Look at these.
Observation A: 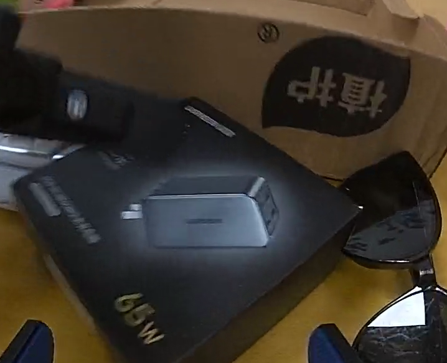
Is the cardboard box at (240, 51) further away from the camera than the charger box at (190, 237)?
yes

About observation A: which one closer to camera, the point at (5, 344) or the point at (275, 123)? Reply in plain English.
The closer one is the point at (5, 344).

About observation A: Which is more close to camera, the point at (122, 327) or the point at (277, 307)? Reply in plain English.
The point at (122, 327) is closer to the camera.

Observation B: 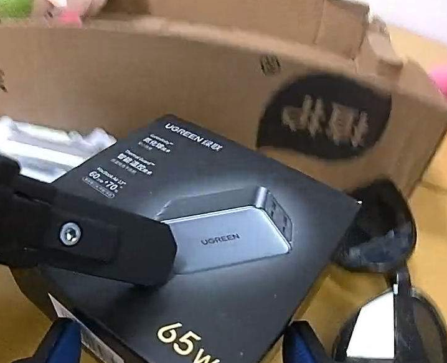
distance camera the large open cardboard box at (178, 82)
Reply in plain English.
Around 204mm.

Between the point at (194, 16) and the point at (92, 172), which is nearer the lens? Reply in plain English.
The closer one is the point at (92, 172).

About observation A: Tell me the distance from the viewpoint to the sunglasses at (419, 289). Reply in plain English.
Roughly 131mm from the viewpoint.

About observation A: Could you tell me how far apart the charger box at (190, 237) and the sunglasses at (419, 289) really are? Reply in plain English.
Best guess: 91mm.

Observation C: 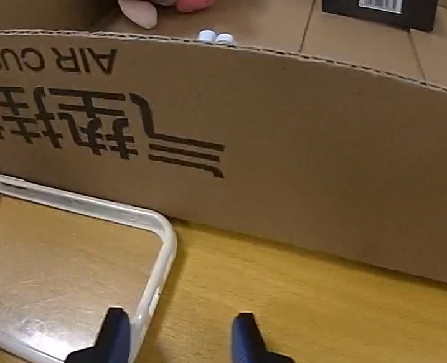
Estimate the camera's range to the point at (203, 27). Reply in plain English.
The point at (203, 27) sits about 270mm away.

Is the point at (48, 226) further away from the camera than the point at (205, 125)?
yes

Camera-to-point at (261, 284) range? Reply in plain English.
Its depth is about 144mm.

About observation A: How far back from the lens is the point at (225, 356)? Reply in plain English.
Maybe 121mm.

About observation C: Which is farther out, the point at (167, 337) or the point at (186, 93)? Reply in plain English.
The point at (167, 337) is further away.

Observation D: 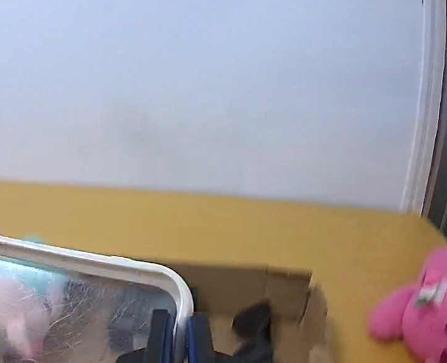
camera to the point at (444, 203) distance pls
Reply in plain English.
About 967mm from the camera.

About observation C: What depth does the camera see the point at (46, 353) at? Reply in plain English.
That's 122mm.

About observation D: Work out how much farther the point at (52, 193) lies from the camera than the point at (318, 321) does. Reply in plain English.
521mm, approximately.

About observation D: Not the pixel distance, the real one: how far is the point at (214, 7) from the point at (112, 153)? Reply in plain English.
About 473mm.

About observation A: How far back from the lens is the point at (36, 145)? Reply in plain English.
Roughly 187mm from the viewpoint.

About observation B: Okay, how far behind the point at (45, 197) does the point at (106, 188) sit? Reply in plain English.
By about 55mm.

